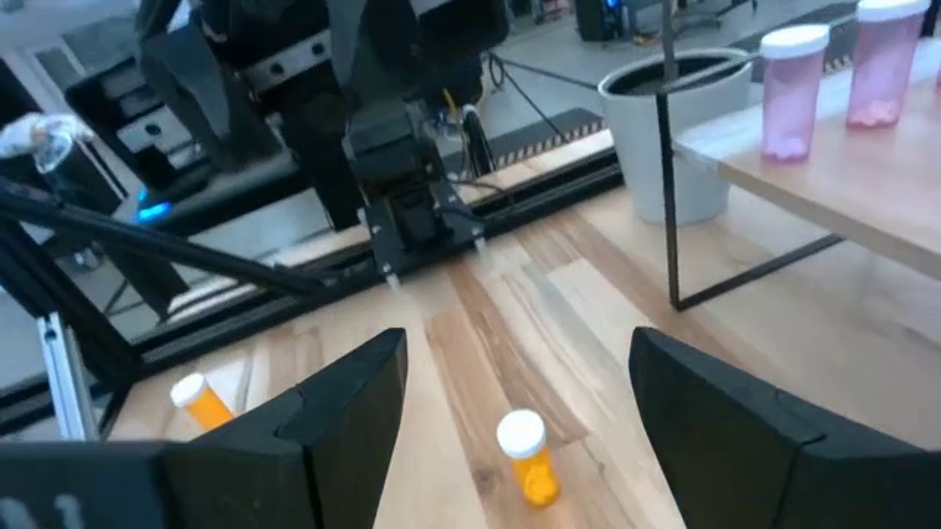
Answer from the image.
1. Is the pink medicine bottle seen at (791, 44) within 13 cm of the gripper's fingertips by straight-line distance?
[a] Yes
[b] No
b
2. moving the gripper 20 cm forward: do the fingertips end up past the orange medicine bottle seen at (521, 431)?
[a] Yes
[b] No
a
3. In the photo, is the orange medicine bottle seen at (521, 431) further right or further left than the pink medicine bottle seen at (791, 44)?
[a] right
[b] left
b
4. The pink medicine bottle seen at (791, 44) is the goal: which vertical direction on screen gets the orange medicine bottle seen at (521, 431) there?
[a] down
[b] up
b
